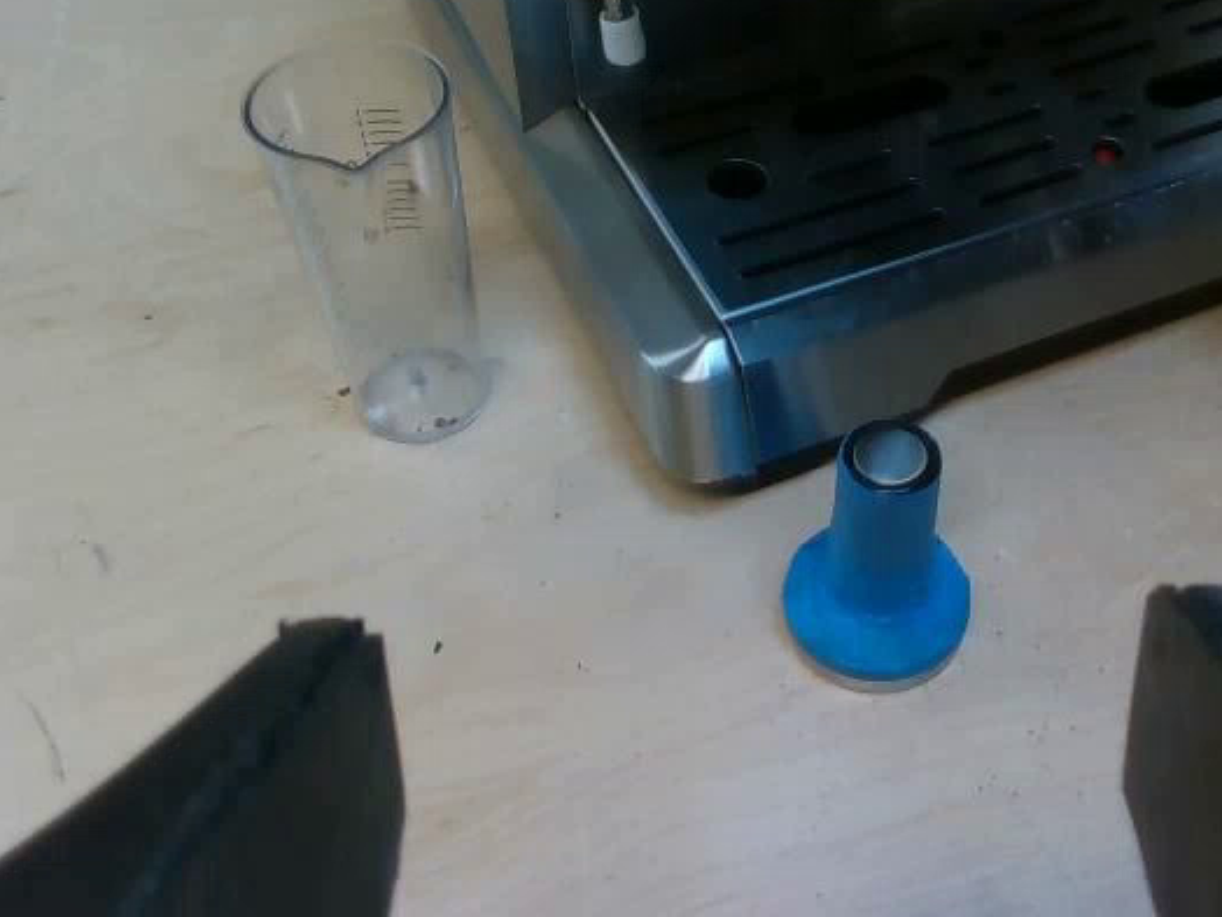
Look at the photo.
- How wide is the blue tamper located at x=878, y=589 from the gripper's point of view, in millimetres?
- About 42 millimetres, judging by the image.
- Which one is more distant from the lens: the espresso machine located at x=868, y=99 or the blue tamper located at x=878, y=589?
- The espresso machine is the more distant one.
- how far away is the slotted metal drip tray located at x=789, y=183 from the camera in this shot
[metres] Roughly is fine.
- Its depth is about 0.43 metres.
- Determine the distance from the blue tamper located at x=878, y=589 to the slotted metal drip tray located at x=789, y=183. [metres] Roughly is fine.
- Somewhere around 0.14 metres.
